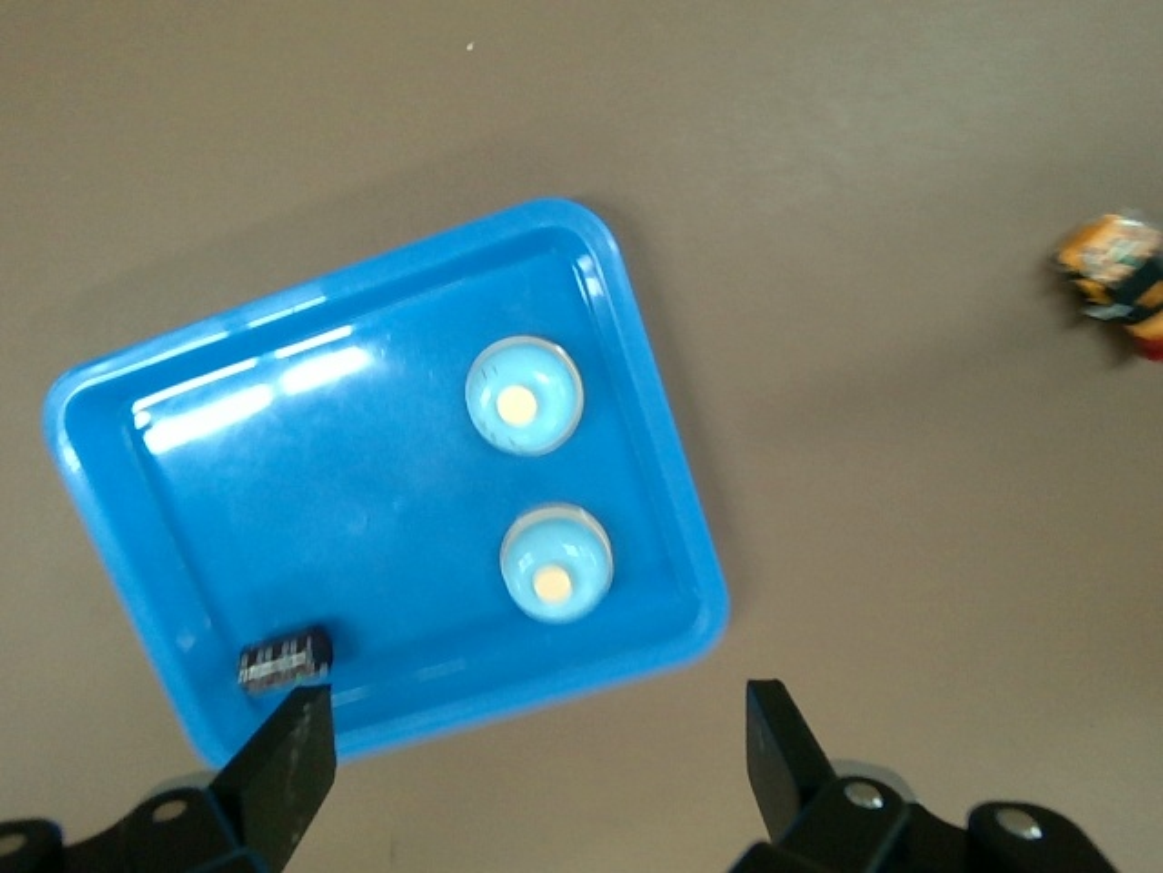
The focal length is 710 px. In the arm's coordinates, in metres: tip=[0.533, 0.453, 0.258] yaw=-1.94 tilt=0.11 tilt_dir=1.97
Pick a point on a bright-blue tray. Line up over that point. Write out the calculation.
Bright-blue tray: pixel (277, 464)
Where the gripper would land: (594, 461)
Offset right in the image ≈ -0.190 m
Offset up in the image ≈ -0.003 m
Image right, in the arm's axes = (cos(yaw), sin(yaw)) = (cos(-1.94), sin(-1.94)) = (-0.361, -0.933)
Image up, in the arm's axes = (-sin(yaw), cos(yaw)) = (0.933, -0.361)
Move = offset right × image right + offset up × image up = -0.190 × (-0.361, -0.933) + (-0.003) × (0.933, -0.361) = (0.066, 0.178) m
New position = tip + move = (0.533, 0.453) + (0.066, 0.178) = (0.599, 0.631) m
Distance to move = √(0.066² + 0.178²) = 0.190 m
Lined up to begin with (within 0.02 m)? 0.190 ≥ 0.02, so no
